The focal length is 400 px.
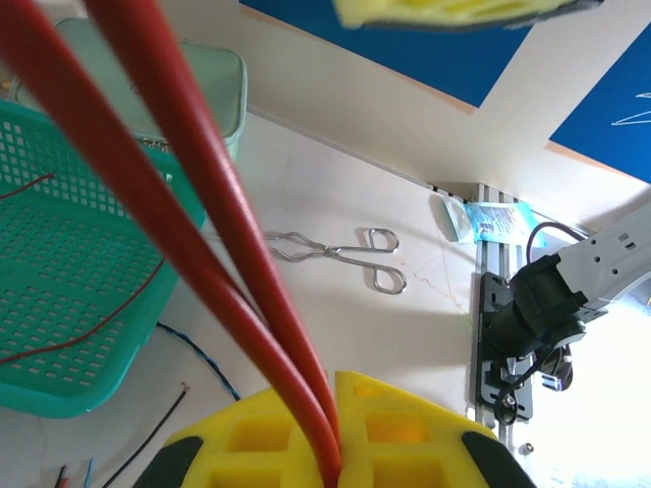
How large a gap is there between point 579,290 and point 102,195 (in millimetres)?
520

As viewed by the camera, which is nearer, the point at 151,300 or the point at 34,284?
the point at 151,300

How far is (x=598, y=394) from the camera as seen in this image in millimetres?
523

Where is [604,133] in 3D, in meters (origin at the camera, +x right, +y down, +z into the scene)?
(0.431, -0.170, 0.613)

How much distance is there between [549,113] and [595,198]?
7.63 inches

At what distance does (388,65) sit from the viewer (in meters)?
0.63

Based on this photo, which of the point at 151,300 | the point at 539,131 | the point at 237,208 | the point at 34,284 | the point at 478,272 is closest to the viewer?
the point at 237,208

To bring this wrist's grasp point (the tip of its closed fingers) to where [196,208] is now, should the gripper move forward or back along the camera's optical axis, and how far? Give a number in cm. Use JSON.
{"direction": "forward", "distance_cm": 30.7}

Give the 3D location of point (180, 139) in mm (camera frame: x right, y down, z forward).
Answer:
(-15, -10, 40)

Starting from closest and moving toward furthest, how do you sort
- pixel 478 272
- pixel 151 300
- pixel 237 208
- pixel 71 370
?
pixel 237 208
pixel 151 300
pixel 71 370
pixel 478 272

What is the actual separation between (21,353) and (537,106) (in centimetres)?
72.5

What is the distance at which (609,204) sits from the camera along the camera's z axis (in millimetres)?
696

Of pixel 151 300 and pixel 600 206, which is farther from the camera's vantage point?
pixel 600 206

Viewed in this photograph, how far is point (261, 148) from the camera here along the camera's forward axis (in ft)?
2.05

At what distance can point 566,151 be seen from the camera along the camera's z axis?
0.65 meters

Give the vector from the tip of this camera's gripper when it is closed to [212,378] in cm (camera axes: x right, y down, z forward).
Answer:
(-11.6, 10.1, 30.6)

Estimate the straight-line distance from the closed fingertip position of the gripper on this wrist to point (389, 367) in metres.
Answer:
0.39

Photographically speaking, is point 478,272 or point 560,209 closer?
point 478,272

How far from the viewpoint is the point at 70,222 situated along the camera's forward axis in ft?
1.50

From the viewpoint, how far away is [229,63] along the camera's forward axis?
0.58 meters

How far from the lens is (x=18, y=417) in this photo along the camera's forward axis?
337 millimetres

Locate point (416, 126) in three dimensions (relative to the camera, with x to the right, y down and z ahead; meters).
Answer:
(0.156, -0.202, 0.691)

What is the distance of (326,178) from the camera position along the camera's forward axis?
0.62 m

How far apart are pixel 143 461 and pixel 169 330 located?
0.12 meters

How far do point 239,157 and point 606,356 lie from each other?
1.989 ft

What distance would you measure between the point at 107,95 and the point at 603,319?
2.502 ft

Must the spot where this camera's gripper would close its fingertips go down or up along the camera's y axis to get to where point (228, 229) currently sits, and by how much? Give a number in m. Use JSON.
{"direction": "up", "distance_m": 0.036}
